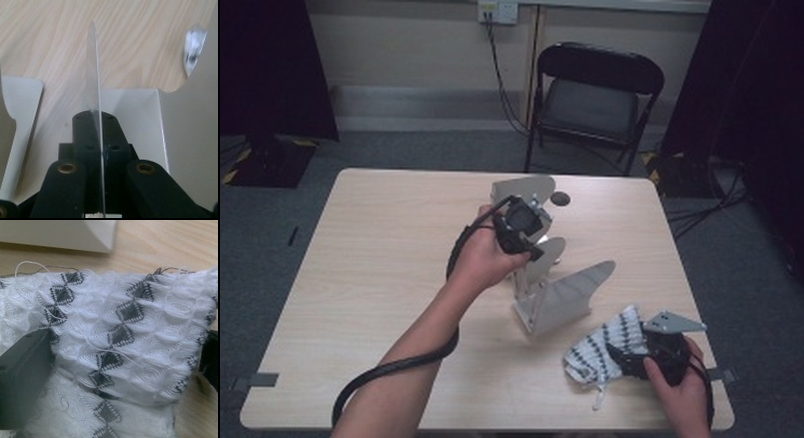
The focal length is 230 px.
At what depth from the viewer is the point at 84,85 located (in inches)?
10.73

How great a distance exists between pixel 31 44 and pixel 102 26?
0.093m

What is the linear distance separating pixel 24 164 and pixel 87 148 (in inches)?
6.87

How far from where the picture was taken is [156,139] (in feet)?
0.873

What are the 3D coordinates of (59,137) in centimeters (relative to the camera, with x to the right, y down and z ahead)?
(-5.3, 3.1, 24.6)

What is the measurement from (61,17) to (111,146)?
10.40 inches

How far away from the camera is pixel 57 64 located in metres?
0.277

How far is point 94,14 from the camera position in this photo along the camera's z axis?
311 mm

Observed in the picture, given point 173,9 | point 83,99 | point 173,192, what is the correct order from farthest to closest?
point 173,9 > point 83,99 > point 173,192

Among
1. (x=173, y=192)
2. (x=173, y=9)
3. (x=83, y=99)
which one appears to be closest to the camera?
(x=173, y=192)

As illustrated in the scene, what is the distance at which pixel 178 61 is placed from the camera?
0.303 m

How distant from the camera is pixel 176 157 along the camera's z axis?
0.842 feet

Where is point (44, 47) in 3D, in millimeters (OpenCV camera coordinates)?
(-80, -76, 283)

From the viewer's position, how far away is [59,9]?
307 mm

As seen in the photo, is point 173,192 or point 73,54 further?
point 73,54

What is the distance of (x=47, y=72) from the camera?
272 millimetres

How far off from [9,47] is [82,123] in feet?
0.736

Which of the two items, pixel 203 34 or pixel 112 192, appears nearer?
pixel 112 192

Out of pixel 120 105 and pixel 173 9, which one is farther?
pixel 173 9

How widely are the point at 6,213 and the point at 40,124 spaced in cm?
20.1

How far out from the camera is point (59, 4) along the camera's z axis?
1.016ft

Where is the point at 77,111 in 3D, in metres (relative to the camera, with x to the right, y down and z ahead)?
(-0.036, 0.003, 0.260)

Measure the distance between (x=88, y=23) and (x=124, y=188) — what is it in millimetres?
269
